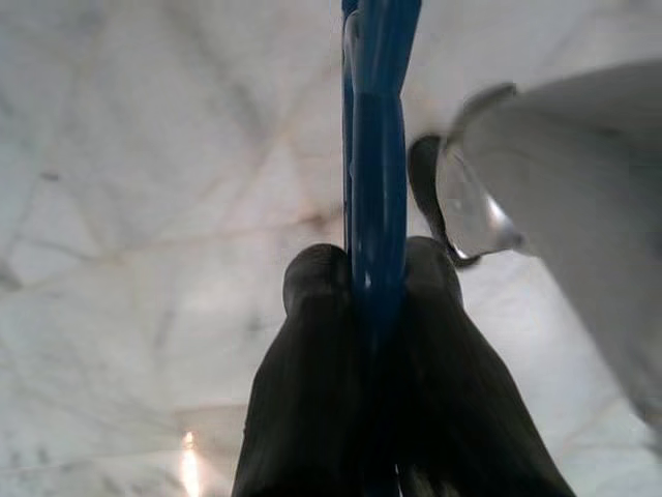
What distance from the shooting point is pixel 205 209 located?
640 mm

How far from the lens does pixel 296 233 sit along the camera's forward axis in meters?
0.631

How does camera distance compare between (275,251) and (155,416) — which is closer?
(275,251)

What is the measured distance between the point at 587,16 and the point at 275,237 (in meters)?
0.497

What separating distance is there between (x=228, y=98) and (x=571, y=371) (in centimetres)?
65.4

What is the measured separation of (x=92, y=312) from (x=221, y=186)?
38.2 centimetres

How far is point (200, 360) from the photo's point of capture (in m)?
0.744

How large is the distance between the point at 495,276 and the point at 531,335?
0.111 meters

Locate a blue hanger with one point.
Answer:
(377, 155)

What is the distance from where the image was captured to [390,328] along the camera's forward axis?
6.9 cm

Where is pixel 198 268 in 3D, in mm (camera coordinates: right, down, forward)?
(-218, 25, 675)

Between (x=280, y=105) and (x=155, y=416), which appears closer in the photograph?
(x=280, y=105)

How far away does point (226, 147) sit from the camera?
605 millimetres

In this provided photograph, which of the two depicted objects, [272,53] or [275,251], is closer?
[272,53]

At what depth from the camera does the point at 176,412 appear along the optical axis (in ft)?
2.616

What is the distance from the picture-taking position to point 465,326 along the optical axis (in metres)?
0.066

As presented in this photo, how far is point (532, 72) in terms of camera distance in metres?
0.520

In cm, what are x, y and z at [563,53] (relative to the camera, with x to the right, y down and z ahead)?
(28.9, -25.0, 50.9)
